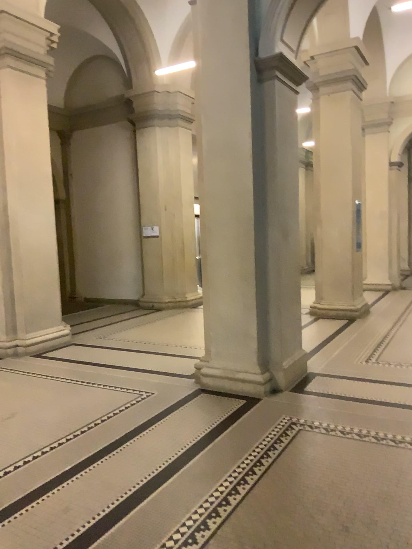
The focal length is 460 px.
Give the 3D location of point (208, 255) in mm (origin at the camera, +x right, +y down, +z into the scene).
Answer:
(31, -134, 4605)

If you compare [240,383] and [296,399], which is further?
[240,383]

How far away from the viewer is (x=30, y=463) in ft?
10.4

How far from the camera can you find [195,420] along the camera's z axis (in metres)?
3.82

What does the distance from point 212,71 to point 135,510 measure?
12.4 ft

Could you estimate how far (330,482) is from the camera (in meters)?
2.80

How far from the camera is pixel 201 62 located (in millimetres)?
4453

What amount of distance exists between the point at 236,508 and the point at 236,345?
2.05 m

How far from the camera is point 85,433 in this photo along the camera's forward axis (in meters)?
3.64

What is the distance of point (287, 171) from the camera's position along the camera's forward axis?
451 centimetres

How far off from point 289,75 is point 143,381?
3.44 m

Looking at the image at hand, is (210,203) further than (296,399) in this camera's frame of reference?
Yes

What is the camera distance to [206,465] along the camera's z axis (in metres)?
3.07

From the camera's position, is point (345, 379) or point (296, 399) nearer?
point (296, 399)

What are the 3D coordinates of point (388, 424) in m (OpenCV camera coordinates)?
(1.44, 1.23, 3.59)

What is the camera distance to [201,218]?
182 inches

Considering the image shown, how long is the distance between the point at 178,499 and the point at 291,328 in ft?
7.35

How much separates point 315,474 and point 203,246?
2424mm

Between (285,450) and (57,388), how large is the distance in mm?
2527

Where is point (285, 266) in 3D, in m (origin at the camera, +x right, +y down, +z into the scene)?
(0.79, -0.02, 4.46)

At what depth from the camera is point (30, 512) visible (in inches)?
103
